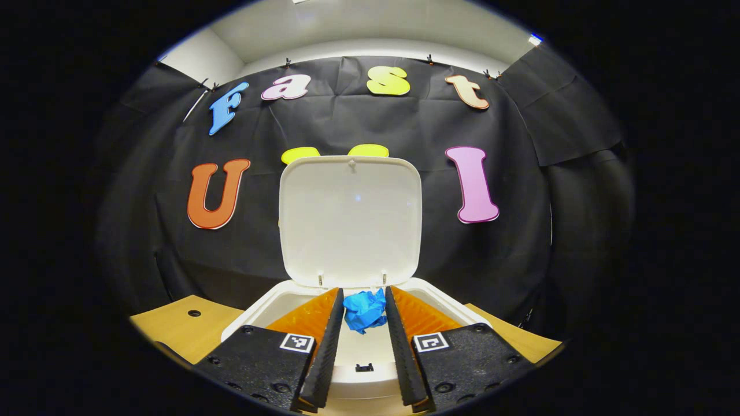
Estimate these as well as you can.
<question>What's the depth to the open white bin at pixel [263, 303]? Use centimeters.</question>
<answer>15.0 centimeters.</answer>
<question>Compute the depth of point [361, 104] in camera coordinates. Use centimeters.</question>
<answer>58.8 centimeters.</answer>
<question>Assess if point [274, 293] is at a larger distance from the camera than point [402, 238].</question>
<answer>No.</answer>
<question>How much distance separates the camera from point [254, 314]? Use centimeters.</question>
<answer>12.5 centimeters.</answer>
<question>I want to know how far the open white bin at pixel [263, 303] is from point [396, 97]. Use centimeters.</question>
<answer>80.9 centimeters.</answer>
